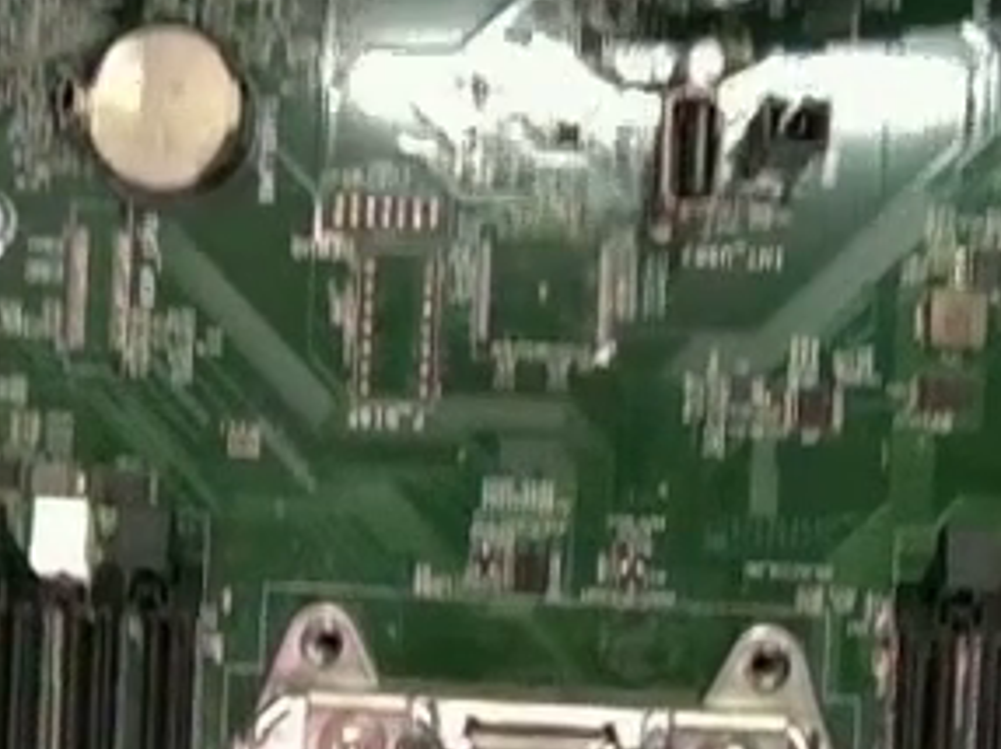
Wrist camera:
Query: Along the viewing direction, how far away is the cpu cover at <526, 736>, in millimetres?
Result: Approximately 170 mm
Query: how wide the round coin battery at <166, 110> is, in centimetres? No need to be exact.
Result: Approximately 2 cm
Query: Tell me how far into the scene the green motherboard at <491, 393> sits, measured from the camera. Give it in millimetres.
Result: Approximately 176 mm
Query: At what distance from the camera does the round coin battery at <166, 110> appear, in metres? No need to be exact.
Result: Approximately 0.17 m
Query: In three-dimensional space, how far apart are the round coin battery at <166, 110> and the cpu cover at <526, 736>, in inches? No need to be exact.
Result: Approximately 4 in
